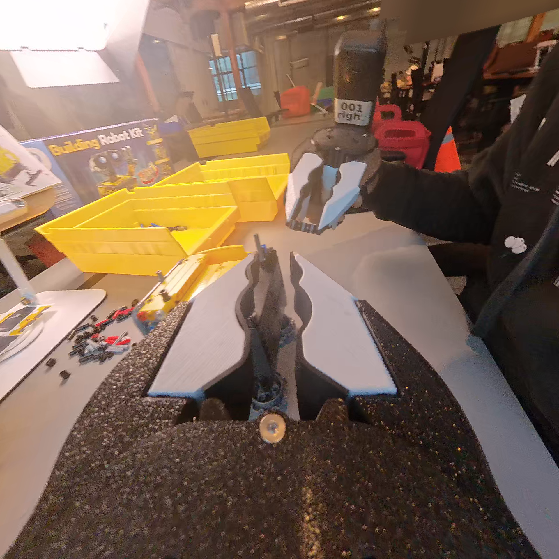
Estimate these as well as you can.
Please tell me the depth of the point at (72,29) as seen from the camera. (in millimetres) approximately 483 millimetres
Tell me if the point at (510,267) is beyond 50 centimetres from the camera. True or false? false
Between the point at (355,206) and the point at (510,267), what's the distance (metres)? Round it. approximately 0.17 metres
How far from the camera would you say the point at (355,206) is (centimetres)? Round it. approximately 30 centimetres
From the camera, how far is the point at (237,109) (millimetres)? approximately 4038 millimetres
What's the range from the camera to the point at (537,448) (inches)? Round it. approximately 7 inches
